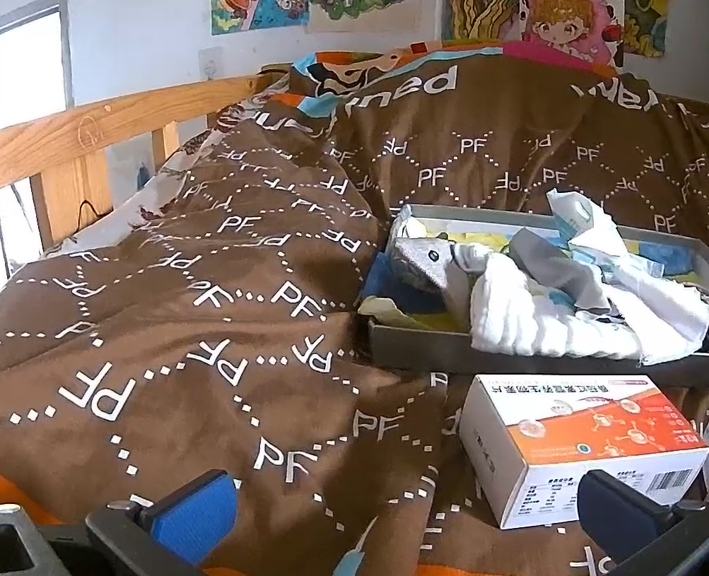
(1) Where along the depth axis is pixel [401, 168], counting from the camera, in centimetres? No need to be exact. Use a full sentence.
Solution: Looking through the camera, pixel [401, 168] is about 66 centimetres away.
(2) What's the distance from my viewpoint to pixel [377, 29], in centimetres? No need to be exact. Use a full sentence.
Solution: From the viewpoint of this photo, pixel [377, 29] is 115 centimetres away.
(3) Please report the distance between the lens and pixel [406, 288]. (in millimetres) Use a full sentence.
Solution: From where the picture was taken, pixel [406, 288] is about 424 millimetres away.
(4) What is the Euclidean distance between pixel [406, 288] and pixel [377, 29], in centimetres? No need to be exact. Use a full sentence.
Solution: A string stretched from pixel [406, 288] to pixel [377, 29] would measure 95 centimetres.
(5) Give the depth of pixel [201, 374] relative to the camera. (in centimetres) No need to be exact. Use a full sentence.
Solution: The camera is separated from pixel [201, 374] by 28 centimetres.
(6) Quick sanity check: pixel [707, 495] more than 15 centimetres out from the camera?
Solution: yes
